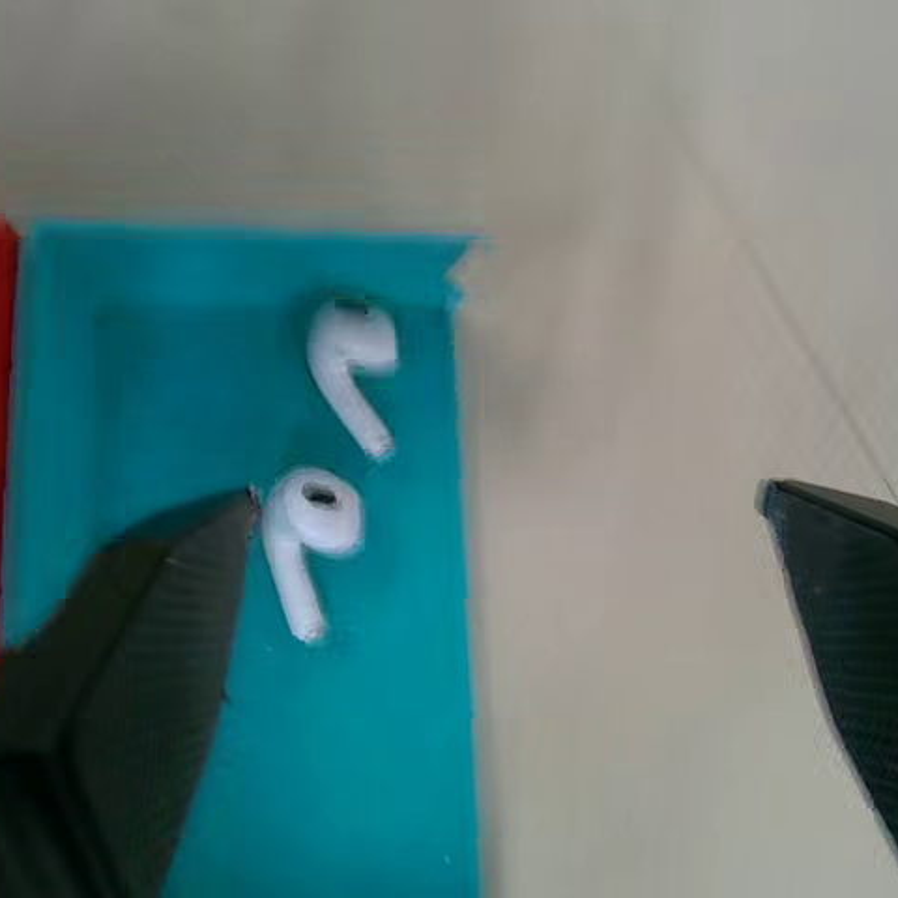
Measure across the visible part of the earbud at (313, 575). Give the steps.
True size ≈ 3.7 cm
Edge pixels: (313, 468), (313, 642)
Size in the image = 642 − 468 = 174 px
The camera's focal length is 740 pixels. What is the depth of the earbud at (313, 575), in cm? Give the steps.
Depth = focal length × true size / size in the image = 740 × 3.7 / 174 = 15.7 cm
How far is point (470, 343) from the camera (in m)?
0.189
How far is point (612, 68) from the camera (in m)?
0.214
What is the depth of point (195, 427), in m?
0.167
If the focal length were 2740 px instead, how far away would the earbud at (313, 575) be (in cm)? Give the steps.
Depth = focal length × true size / size in the image = 2740 × 3.7 / 174 = 58.3 cm
